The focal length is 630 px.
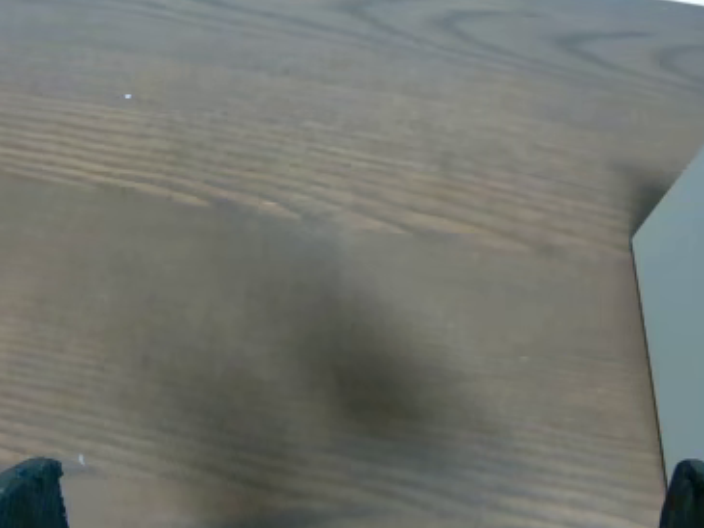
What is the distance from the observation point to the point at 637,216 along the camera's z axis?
1.489 feet

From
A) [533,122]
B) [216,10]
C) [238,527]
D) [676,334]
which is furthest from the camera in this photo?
[216,10]

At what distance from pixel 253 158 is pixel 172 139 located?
0.197 ft

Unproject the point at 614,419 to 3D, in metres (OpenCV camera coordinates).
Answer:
(0.153, 0.091, 0.362)

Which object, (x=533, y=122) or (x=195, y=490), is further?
(x=533, y=122)

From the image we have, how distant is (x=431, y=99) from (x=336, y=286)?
194mm

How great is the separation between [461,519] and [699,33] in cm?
52.1

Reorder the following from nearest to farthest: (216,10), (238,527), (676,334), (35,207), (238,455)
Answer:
(238,527), (238,455), (676,334), (35,207), (216,10)

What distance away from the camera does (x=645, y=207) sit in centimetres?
45.9

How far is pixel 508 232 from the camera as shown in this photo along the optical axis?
43.2 centimetres

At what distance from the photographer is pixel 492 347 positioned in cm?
38.0

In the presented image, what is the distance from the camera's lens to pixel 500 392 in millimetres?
364

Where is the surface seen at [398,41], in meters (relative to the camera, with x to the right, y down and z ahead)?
(0.039, -0.190, 0.537)

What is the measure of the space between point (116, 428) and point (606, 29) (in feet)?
1.750

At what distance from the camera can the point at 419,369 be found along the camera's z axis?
14.46 inches

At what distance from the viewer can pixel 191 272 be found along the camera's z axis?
1.273ft

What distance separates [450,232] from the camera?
42.7 cm

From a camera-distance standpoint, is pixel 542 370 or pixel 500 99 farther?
pixel 500 99

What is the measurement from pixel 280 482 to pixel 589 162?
0.330 metres

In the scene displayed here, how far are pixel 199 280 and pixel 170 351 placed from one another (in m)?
0.050

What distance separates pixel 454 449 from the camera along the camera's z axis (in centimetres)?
34.1

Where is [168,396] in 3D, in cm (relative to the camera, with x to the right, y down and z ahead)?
(-10.0, 7.2, 34.2)

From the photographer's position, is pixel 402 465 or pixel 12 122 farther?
pixel 12 122
